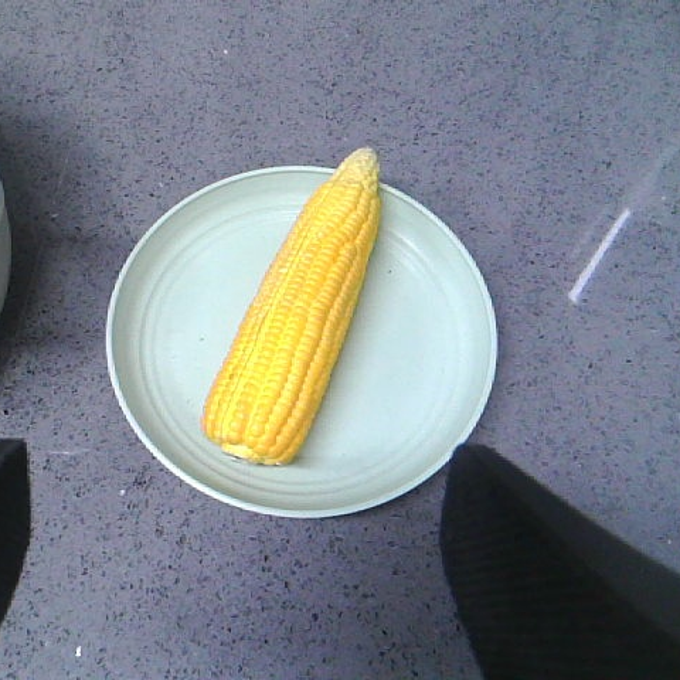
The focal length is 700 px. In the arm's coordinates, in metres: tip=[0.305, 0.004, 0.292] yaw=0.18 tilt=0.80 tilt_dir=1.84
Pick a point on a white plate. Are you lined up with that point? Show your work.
White plate: at (414, 374)
Going straight down, the gripper lands at: (274, 588)
Gap right in the picture ≈ 0.073 m
Gap up in the picture ≈ 0.103 m
Picture right, in the arm's axes = (cos(yaw), sin(yaw)) = (cos(0.18), sin(0.18)) = (0.984, 0.179)
Picture up, in the arm's axes = (-sin(yaw), cos(yaw)) = (-0.179, 0.984)
Move = gap right * picture right + gap up * picture up = 0.073 * (0.984, 0.179) + 0.103 * (-0.179, 0.984) = (0.053, 0.114) m
Target = tip + move = (0.305, 0.004) + (0.053, 0.114) = (0.358, 0.118) m
Length of the move = sqrt(0.053^2 + 0.114^2) = 0.126 m
Lined up (within 0.02 m)? 0.126 >= 0.02, so no
